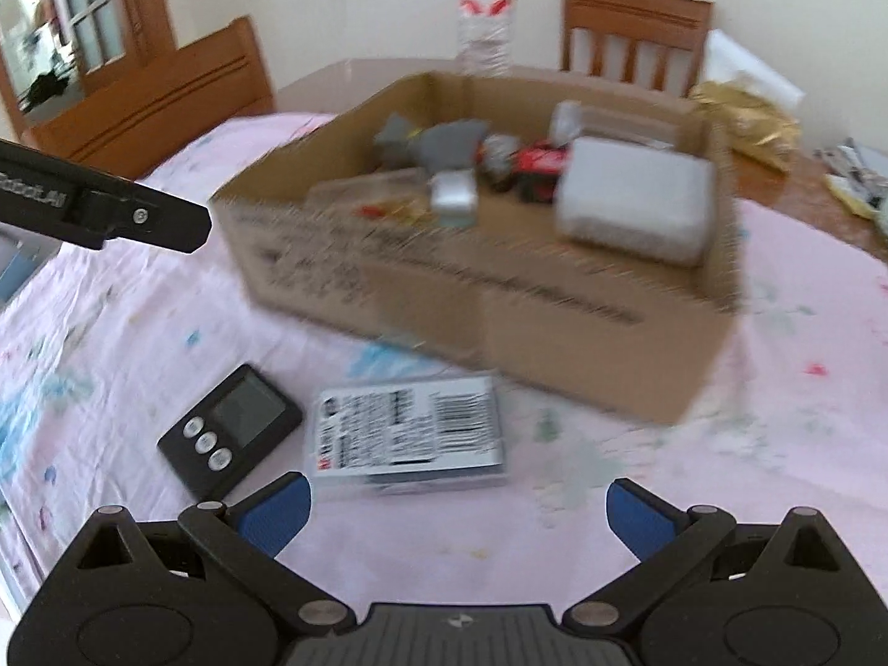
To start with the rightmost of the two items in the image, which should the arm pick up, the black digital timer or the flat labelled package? the flat labelled package
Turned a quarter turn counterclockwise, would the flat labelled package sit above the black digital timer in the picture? yes
